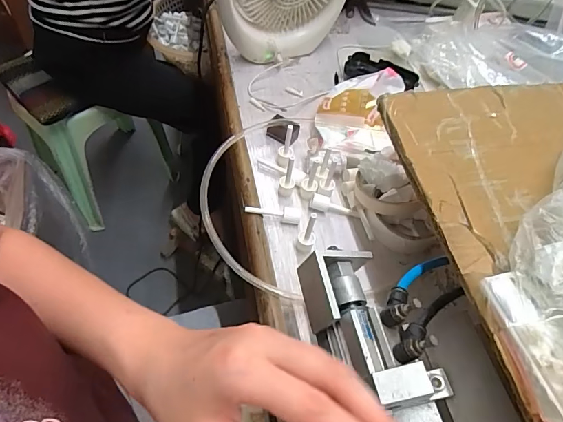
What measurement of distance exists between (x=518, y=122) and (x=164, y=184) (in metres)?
1.159

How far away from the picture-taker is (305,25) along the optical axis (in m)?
0.615

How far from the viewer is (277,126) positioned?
0.525 m

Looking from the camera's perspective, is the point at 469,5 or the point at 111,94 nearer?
the point at 469,5

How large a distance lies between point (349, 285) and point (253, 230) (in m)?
0.144

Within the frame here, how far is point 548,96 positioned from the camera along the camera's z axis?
42.2 cm

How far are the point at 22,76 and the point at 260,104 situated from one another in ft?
2.256

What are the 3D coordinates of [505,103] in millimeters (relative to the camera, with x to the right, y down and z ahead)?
(225, -110, 411)

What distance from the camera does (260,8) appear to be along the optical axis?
0.562 meters

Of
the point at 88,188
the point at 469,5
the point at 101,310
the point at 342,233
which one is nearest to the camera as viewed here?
the point at 101,310

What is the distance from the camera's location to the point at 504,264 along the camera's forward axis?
303 millimetres

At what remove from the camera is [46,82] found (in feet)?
2.949

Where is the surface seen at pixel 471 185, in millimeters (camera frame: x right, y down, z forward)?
(163, -24, 354)

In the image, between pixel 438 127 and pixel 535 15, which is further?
pixel 535 15

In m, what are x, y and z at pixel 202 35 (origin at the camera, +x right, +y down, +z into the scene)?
(-0.202, -0.447, 0.979)

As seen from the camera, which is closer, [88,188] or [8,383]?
[8,383]

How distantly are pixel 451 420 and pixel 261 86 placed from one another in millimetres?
476

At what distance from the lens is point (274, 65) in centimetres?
61.7

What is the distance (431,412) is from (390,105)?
0.275m

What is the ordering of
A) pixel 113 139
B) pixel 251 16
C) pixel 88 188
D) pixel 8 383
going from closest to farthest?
pixel 8 383
pixel 251 16
pixel 88 188
pixel 113 139

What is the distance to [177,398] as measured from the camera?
207 millimetres

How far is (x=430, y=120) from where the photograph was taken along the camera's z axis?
39.7 cm

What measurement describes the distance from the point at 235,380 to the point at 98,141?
145.6 cm
